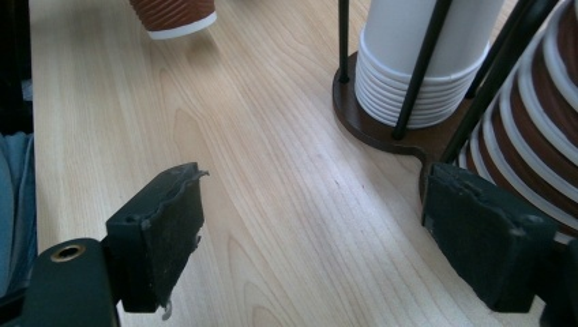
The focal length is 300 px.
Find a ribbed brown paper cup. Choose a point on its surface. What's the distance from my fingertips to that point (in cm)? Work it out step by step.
Where the fingertips would meet: at (311, 180), depth ~ 11.2 cm
Ribbed brown paper cup: at (173, 18), depth ~ 23.7 cm
Ahead = object depth - fingertip depth = 23.7 - 11.2 = 12.5 cm
Right of the fingertips ~ -10.1 cm
Down from the fingertips ~ -12.3 cm
Distance = sqrt(ahead**2 + right**2 + down**2) = sqrt(12.5**2 + (-10.1)**2 + (-12.3)**2) = 20.2 cm
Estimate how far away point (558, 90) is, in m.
0.094
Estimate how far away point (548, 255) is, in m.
0.062
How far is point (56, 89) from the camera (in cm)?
29.2
